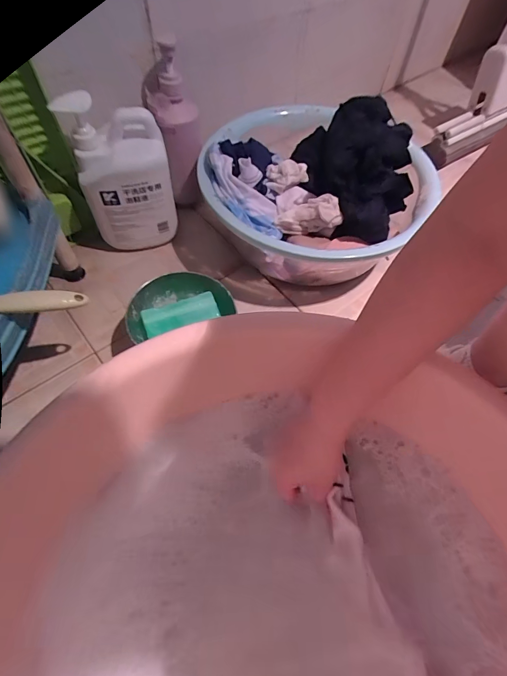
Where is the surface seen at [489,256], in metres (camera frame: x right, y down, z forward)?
(0.167, -0.058, 0.250)

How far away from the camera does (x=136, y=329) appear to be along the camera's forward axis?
509 mm

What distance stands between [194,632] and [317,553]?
0.13 metres

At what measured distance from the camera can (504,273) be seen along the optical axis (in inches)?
10.00

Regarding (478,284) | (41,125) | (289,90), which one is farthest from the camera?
(289,90)

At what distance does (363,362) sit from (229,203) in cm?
33.9

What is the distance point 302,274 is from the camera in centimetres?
57.3

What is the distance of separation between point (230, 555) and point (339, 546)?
108 mm

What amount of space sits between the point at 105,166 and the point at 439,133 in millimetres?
688

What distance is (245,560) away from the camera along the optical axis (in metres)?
0.35

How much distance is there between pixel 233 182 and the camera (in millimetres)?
536

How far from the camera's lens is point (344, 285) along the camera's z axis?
24.06 inches

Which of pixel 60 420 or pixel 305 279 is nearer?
pixel 60 420

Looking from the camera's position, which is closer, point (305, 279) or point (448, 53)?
point (305, 279)

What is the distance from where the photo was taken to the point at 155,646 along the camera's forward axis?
11.97 inches

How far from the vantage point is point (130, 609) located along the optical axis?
1.040ft

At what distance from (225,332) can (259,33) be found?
0.65 m

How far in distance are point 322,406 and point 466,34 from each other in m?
1.28

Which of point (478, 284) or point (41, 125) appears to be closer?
point (478, 284)

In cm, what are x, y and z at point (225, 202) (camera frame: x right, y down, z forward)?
(-4.1, -20.4, 53.2)

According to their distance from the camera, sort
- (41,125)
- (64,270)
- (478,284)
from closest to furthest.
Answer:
(478,284), (41,125), (64,270)

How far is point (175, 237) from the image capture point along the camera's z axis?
651 mm

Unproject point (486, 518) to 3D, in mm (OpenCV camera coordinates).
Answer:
(237, 184, 361)
